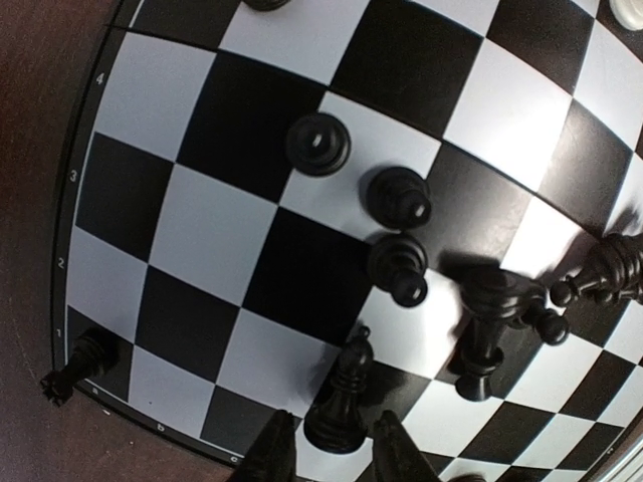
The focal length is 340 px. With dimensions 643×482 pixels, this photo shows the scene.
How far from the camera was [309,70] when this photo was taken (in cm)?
7.7

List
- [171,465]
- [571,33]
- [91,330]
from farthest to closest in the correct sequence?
[171,465] → [91,330] → [571,33]

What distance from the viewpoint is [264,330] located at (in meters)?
0.096

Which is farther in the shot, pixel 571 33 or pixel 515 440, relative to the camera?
pixel 515 440

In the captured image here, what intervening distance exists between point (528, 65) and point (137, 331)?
14.5 cm

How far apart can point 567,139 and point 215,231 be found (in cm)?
10.3

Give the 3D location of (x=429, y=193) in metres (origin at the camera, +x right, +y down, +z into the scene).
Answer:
(0.025, -0.014, 0.082)

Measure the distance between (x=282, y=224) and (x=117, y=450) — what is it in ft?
0.550

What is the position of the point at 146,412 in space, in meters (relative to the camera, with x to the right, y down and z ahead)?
(-0.072, 0.063, 0.108)

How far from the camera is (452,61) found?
0.074m

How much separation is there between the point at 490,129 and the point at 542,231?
3.3 cm

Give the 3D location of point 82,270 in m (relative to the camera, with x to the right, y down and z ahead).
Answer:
(-0.084, 0.007, 0.094)

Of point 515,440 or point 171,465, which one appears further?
point 171,465

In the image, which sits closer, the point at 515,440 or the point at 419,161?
the point at 419,161

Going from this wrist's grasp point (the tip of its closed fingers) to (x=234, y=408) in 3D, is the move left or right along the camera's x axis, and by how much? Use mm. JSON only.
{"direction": "left", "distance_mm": 34}

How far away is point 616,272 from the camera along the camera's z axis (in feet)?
0.239

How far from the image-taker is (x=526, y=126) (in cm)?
7.8

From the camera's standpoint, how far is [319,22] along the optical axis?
73 millimetres

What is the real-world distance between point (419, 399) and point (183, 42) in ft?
0.422

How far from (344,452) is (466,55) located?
11.3cm

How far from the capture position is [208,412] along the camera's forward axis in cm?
10.6

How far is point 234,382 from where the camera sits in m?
0.101

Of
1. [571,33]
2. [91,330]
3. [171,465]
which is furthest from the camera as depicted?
[171,465]

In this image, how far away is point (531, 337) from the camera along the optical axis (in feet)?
0.310

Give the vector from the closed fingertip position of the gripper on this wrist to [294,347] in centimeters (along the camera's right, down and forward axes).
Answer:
(-1.2, -2.4, 0.4)

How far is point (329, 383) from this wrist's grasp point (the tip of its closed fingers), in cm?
1.4

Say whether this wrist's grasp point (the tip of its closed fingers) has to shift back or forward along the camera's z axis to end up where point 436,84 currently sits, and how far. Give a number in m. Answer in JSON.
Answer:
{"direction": "back", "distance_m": 0.017}
